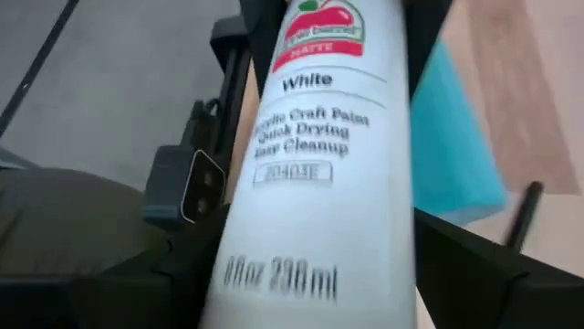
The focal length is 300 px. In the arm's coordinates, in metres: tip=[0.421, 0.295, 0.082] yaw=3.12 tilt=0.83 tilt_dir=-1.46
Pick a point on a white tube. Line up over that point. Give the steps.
White tube: at (313, 270)
Where the gripper would land: (320, 216)
Offset right in the picture ≈ 0.001 m
Offset up in the picture ≈ -0.025 m
Picture right, in the arm's axes = (cos(yaw), sin(yaw)) = (cos(3.12), sin(3.12)) = (-1.000, 0.022)
Picture up, in the arm's axes = (-sin(yaw), cos(yaw)) = (-0.022, -1.000)
Move = offset right * picture right + offset up * picture up = 0.001 * (-1.000, 0.022) + (-0.025) * (-0.022, -1.000) = (0.000, 0.025) m
Target = tip + move = (0.421, 0.295) + (0.000, 0.025) = (0.421, 0.320) m
Length of the move = sqrt(0.000^2 + 0.025^2) = 0.025 m
Lined up to begin with (within 0.02 m)? 0.025 >= 0.02, so no
